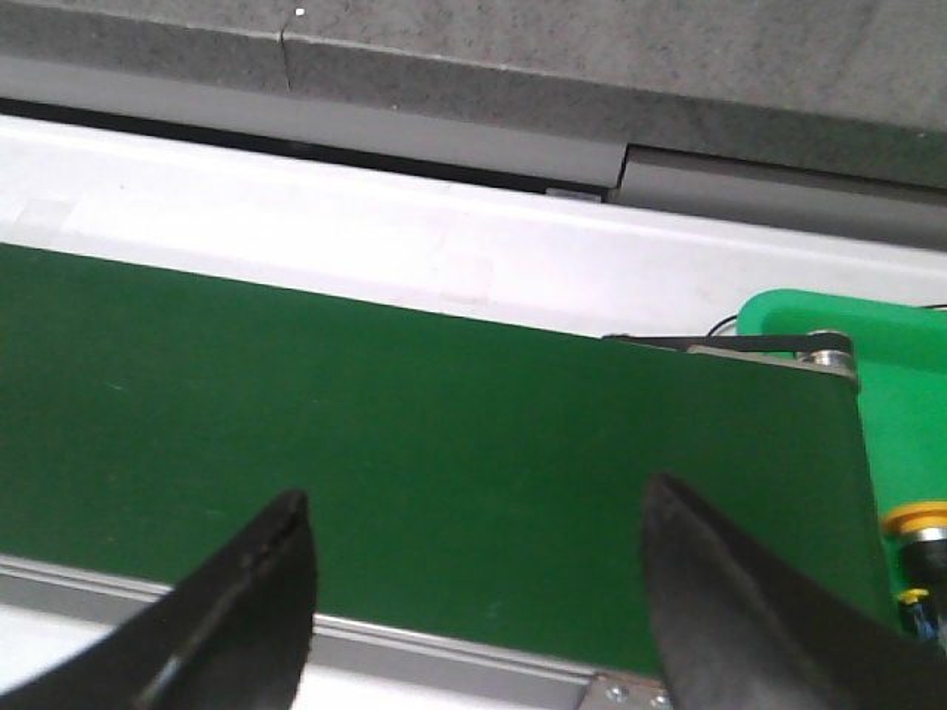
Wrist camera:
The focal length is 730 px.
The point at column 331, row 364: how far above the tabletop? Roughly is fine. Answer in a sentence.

Its height is 7 cm.

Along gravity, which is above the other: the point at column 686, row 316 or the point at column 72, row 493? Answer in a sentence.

It's the point at column 72, row 493.

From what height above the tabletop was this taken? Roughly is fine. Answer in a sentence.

The camera is at 34 cm.

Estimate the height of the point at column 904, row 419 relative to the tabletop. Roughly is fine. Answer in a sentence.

It's 0 cm up.

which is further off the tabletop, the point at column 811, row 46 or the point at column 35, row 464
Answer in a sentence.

It's the point at column 811, row 46.

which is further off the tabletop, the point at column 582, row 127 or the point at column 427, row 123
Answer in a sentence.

The point at column 582, row 127 is higher.

